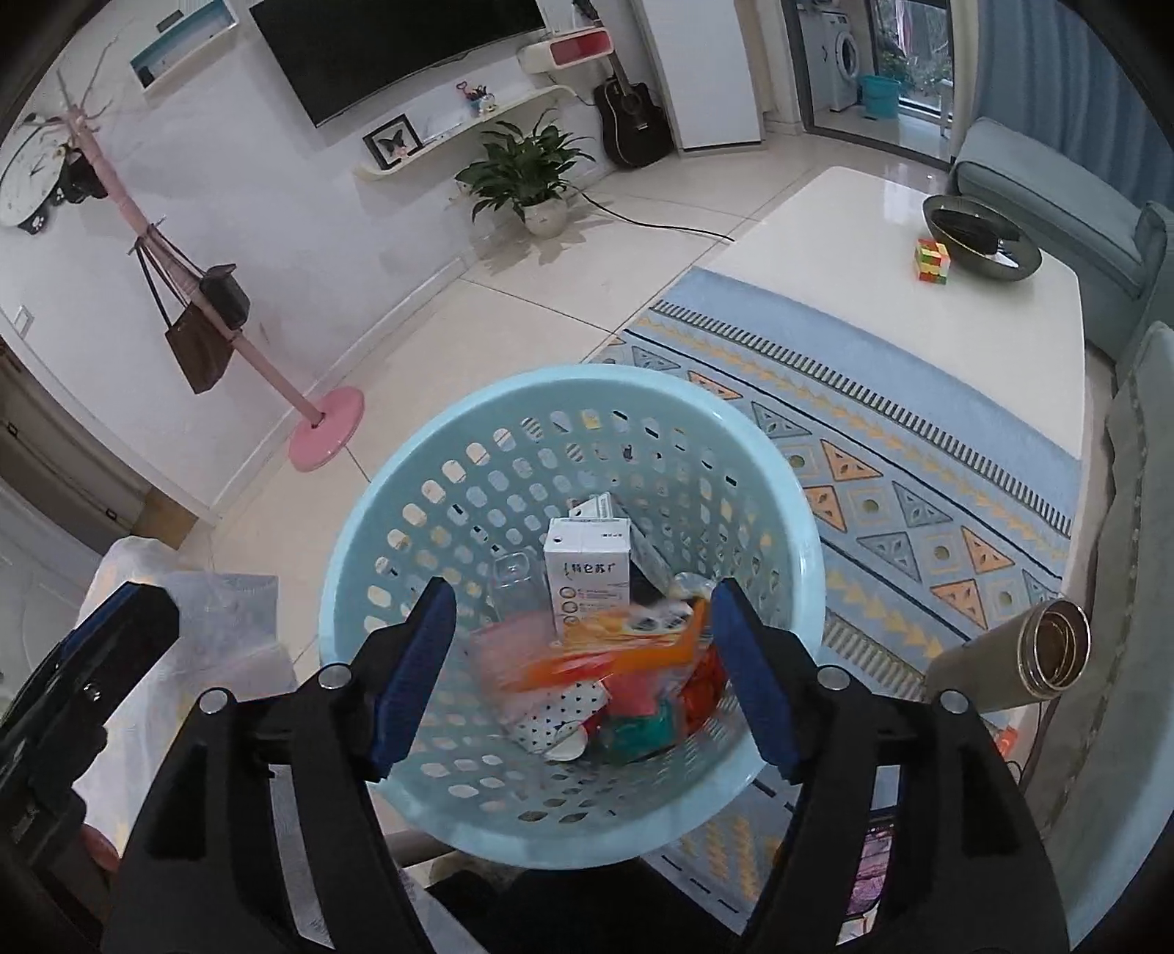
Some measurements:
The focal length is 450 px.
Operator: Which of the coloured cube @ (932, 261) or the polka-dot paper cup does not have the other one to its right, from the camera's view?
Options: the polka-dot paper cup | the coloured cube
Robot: the coloured cube
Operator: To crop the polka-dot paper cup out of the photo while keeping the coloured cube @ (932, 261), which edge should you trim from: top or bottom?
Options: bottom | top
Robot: bottom
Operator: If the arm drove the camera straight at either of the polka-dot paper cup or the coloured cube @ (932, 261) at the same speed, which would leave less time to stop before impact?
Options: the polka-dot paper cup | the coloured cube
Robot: the polka-dot paper cup
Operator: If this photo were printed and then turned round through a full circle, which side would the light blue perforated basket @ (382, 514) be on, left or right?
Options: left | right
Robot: left
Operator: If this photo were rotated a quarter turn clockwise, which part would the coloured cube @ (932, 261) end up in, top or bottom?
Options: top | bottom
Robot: bottom
